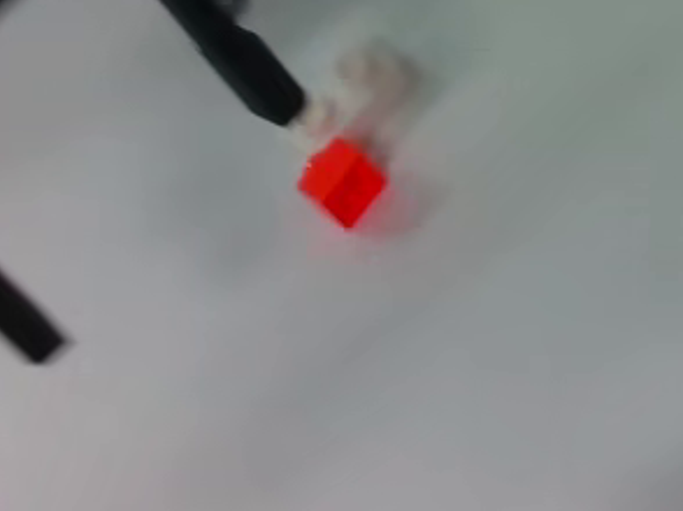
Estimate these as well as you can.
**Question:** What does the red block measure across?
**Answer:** 1.8 centimetres

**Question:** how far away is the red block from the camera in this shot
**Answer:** 32.3 centimetres

